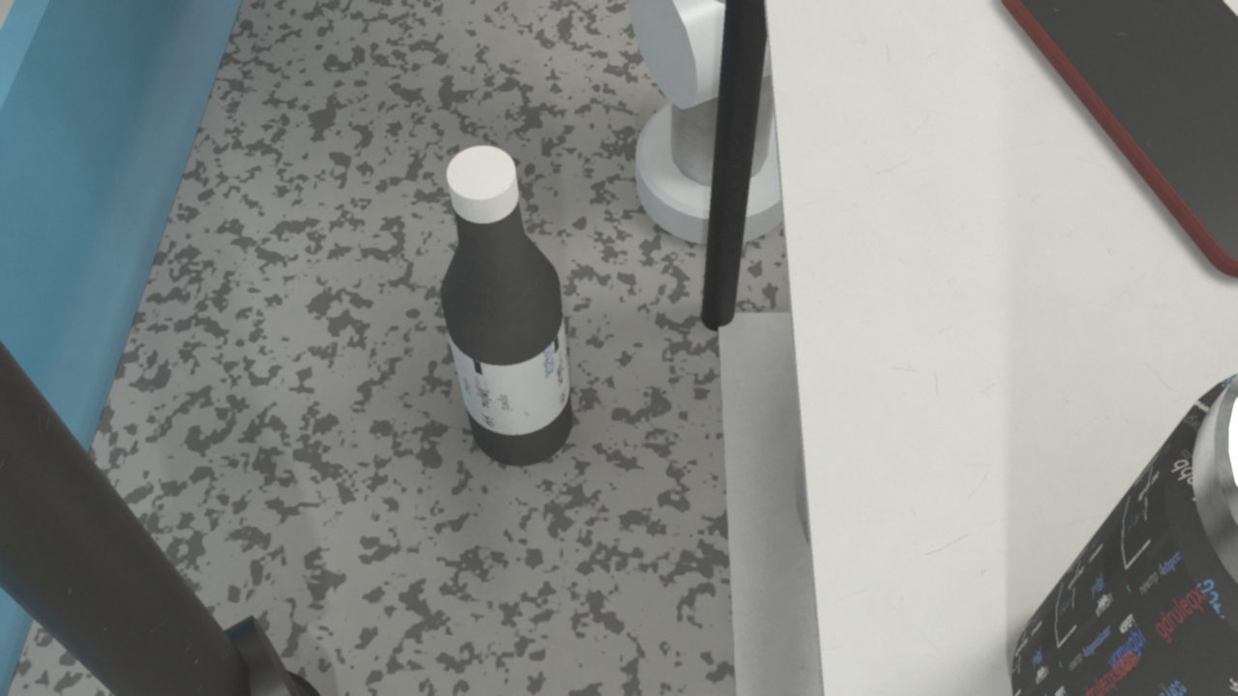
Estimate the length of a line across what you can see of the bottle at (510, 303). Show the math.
Real size ≈ 5.8 cm
Edges: (445, 318), (560, 293)
Size in the image = √((560 - 445)² + (318 - 293)²) = 118 px
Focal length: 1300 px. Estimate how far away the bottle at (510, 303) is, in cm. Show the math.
Depth = focal length × real size / size in the image = 1300 × 5.8 / 118 = 63.9 cm
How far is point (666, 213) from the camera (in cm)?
81.4
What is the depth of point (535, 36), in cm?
92.5
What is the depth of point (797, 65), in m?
0.48
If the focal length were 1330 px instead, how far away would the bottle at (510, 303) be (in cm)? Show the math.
Depth = focal length × real size / size in the image = 1330 × 5.8 / 118 = 65.4 cm
